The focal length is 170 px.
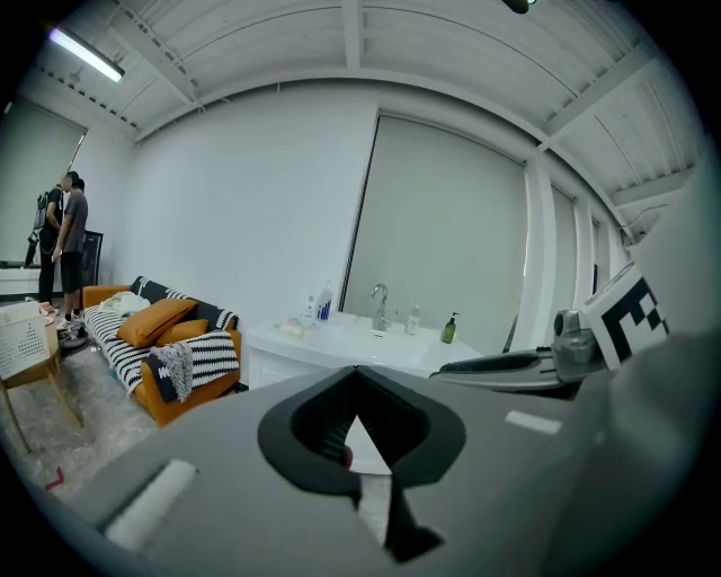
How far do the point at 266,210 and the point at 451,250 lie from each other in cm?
136.2

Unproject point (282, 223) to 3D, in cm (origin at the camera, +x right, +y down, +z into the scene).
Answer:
(-48.5, -40.2, 102.4)

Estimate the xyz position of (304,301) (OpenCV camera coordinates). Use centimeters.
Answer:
(-32.0, 10.0, 102.0)

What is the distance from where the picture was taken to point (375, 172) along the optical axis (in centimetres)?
117.9

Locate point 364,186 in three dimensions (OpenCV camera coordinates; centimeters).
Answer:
(5.8, -73.7, 116.4)

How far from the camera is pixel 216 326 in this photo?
932mm

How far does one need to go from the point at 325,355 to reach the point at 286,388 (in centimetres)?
47.2

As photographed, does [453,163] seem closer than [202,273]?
No

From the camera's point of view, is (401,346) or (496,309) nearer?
(401,346)

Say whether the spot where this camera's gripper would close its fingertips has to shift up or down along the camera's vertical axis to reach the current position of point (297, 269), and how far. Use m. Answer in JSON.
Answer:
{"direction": "up", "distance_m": 0.148}

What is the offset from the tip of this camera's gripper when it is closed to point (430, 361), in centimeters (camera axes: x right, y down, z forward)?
(27.9, 24.1, 48.6)

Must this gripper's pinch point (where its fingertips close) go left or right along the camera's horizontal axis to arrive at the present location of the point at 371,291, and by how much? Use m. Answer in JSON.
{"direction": "right", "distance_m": 0.092}

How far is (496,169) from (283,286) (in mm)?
2133

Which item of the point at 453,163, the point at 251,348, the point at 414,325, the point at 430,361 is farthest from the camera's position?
the point at 453,163

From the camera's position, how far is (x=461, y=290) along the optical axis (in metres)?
1.180

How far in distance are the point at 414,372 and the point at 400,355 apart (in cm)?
11.3

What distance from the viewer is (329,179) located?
1.020 meters

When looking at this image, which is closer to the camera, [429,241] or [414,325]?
[414,325]

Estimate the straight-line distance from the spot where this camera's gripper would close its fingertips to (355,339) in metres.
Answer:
0.646

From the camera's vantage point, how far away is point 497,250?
1.178 metres

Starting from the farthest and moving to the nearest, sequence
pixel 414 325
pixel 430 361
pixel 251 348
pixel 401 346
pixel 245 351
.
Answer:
pixel 245 351
pixel 414 325
pixel 401 346
pixel 430 361
pixel 251 348

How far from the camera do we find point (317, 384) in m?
0.081

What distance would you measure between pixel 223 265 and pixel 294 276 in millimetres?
572

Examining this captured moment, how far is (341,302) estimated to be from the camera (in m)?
1.174

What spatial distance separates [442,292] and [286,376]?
1.124 m

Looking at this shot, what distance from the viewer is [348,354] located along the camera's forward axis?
54.0 centimetres

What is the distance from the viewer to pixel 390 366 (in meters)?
0.509
